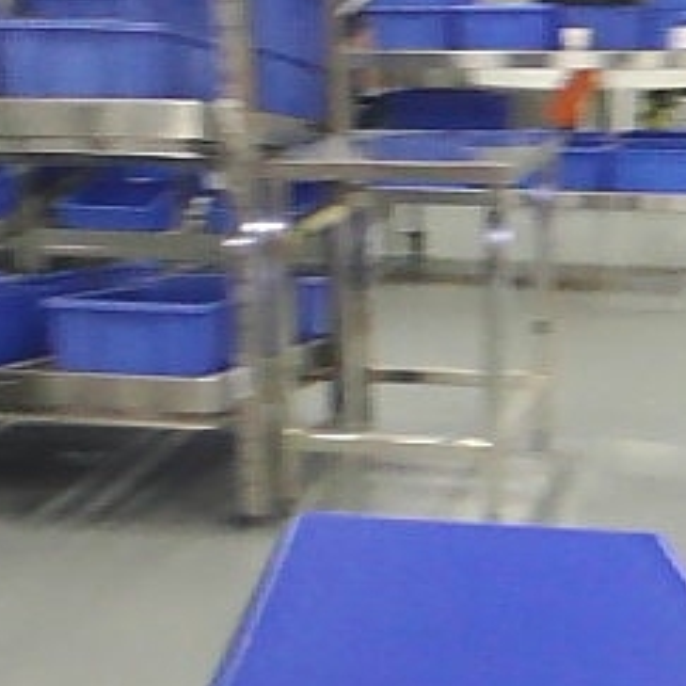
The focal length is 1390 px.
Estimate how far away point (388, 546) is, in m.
0.156
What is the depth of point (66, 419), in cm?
288.6
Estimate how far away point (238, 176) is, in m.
2.677
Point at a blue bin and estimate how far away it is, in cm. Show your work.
Pixel: (167, 326)
Edges: (49, 326), (230, 326)
Span in pixels = 230 - 49 = 181 px
Actual span: about 36.8 cm
Depth = focal length * actual span / span in pixels = 1390 * 36.8 / 181 = 282.6 cm
